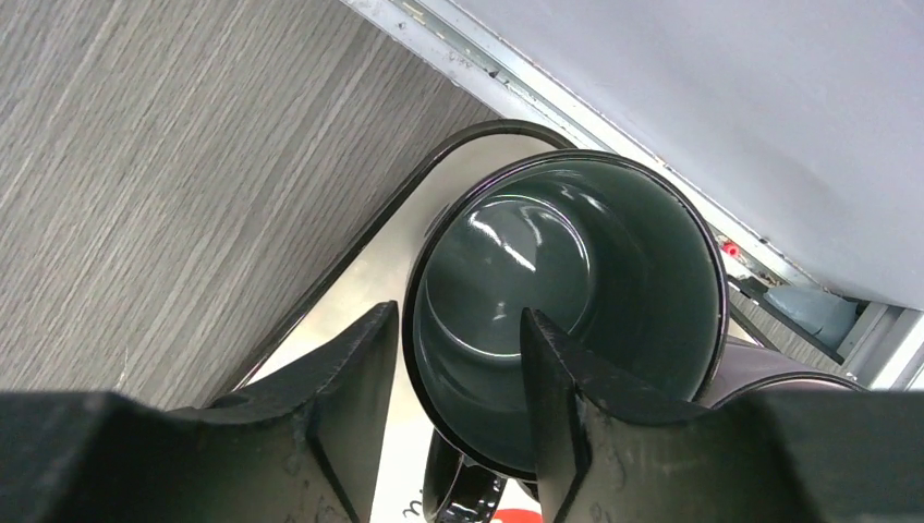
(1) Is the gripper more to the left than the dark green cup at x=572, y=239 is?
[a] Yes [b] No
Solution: [a]
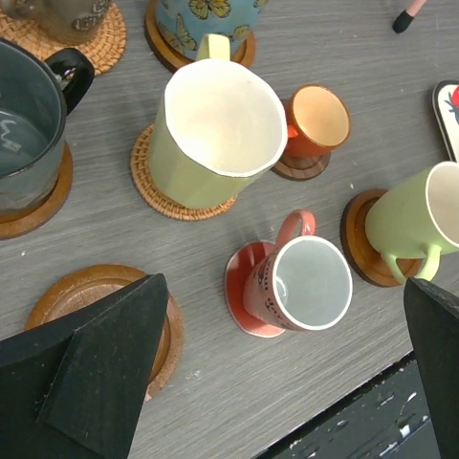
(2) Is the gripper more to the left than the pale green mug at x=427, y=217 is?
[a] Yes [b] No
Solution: [a]
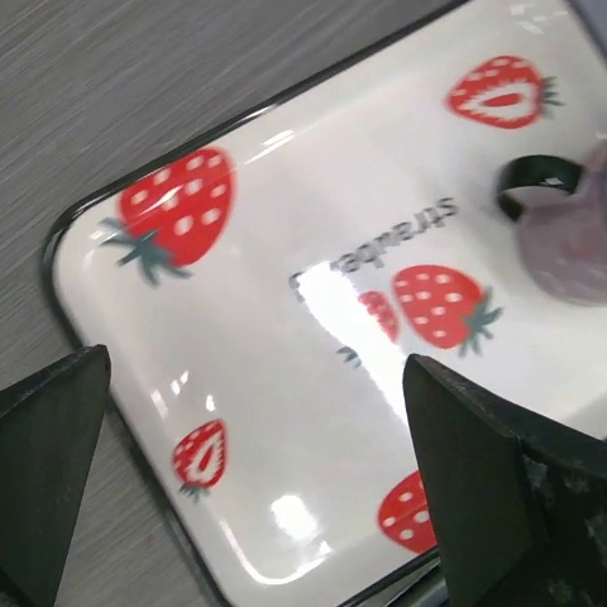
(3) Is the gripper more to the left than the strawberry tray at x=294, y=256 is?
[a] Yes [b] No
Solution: [a]
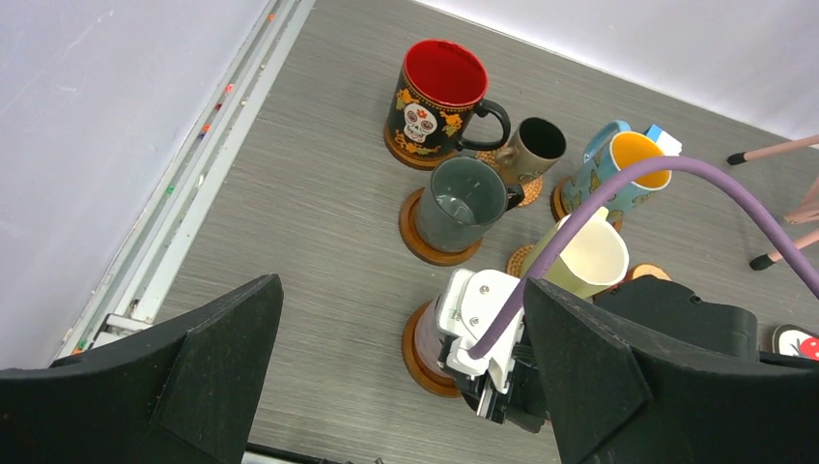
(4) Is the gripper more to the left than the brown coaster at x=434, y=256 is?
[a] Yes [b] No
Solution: [a]
